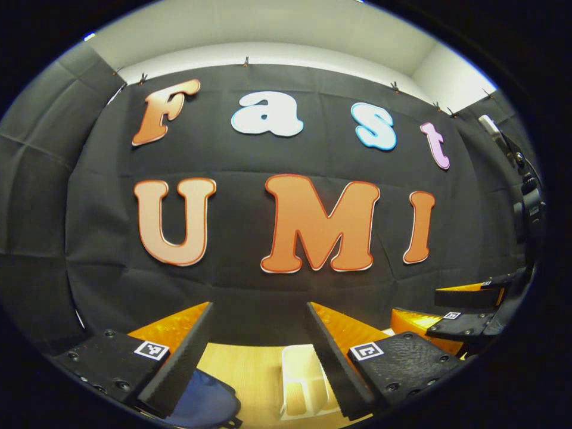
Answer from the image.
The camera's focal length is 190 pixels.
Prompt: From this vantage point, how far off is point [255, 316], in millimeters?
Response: Approximately 557 millimeters.

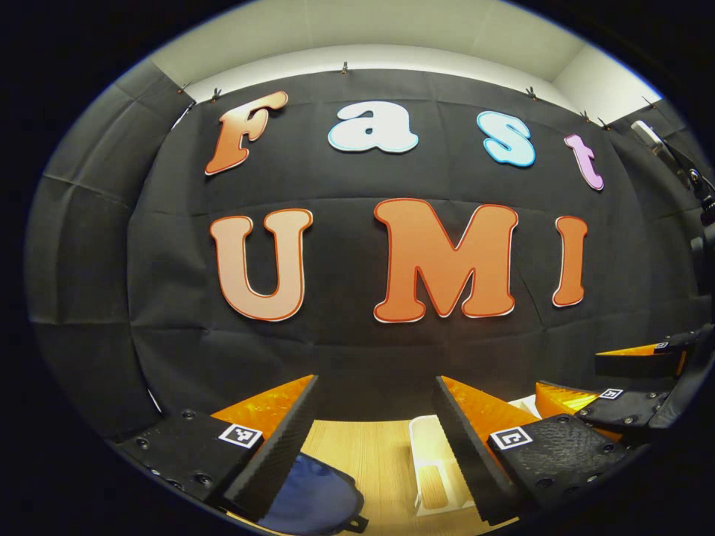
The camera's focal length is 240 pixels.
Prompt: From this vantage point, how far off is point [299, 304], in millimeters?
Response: Approximately 576 millimeters.

